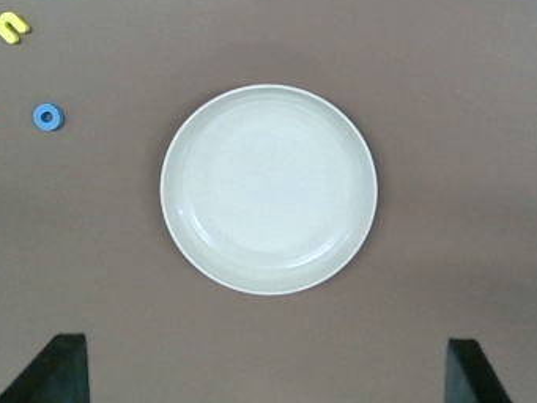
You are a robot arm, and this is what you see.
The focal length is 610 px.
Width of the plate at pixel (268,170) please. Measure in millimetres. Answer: The real width of the plate at pixel (268,170) is roughly 199 mm.
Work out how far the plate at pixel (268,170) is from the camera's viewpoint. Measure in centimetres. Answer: The plate at pixel (268,170) lies at roughly 57.4 cm from the camera.
